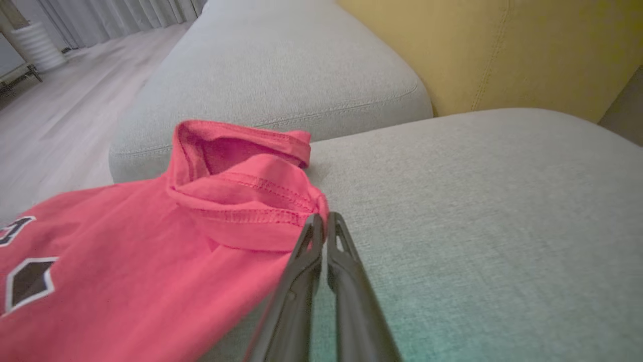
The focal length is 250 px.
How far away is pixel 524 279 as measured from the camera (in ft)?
0.444

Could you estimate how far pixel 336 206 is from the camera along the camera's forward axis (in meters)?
0.186

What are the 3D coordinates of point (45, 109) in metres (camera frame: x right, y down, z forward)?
(-1.783, -0.597, 1.501)

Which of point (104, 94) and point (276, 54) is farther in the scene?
point (104, 94)

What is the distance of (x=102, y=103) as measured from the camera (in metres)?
1.405

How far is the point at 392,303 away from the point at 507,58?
37.8cm

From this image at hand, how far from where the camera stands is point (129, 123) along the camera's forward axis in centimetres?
39.5

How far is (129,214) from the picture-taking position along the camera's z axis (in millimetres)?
147

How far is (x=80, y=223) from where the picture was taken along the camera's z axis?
150mm

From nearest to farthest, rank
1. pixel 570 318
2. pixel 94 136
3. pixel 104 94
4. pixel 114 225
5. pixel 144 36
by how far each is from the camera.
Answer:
pixel 570 318
pixel 114 225
pixel 94 136
pixel 104 94
pixel 144 36

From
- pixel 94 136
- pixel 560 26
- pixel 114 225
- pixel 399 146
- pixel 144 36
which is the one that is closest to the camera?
pixel 114 225

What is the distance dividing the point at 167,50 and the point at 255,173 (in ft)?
8.223

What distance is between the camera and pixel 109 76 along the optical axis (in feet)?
5.691

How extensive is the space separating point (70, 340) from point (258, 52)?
51.1 cm

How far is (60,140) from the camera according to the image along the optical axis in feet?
3.845

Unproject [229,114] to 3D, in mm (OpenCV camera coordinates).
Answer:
(-141, -134, 379)

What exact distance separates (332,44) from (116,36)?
3.519 m

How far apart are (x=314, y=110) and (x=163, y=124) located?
23.6cm

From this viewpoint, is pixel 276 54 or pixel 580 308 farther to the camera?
pixel 276 54

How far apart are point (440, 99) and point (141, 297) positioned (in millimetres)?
483

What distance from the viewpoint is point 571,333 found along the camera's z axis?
0.377 feet

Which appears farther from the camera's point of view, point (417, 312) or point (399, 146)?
point (399, 146)

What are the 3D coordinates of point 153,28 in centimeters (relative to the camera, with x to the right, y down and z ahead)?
(-186.4, -191.5, 265.1)
